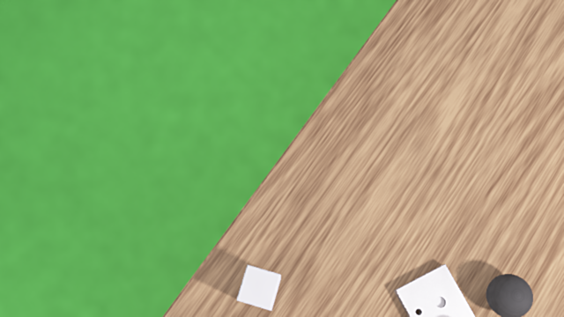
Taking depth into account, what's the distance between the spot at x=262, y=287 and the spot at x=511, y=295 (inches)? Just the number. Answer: 7.9
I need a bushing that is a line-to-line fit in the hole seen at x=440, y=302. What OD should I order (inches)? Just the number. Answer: 0.4
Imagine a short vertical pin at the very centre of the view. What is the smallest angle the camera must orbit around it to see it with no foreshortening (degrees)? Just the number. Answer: 75
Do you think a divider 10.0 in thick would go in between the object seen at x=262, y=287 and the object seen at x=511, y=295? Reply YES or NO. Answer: NO.
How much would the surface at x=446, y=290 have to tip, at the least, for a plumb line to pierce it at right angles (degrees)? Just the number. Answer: 0
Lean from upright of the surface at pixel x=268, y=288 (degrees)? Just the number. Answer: 90
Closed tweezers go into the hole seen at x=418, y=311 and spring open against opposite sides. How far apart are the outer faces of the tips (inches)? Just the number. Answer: 0.2
